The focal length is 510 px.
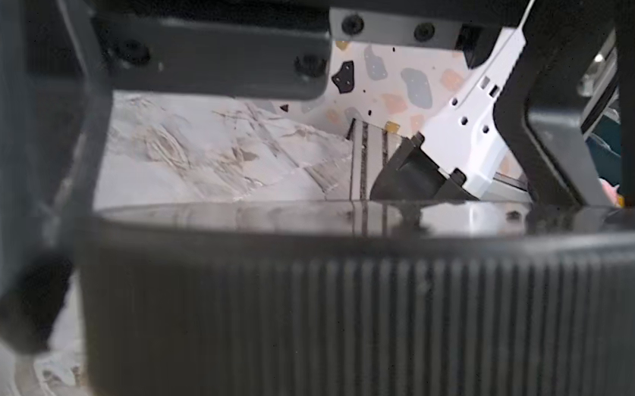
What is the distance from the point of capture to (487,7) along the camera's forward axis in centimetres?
13.3

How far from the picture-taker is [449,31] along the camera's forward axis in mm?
144

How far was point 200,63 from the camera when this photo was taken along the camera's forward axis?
13.1cm

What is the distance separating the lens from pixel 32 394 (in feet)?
1.17

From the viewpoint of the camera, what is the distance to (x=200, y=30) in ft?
0.41

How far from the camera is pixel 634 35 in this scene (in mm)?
97

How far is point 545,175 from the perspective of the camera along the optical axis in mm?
130

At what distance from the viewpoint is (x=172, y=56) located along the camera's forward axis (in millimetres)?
129

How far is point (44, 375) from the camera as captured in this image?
0.37m
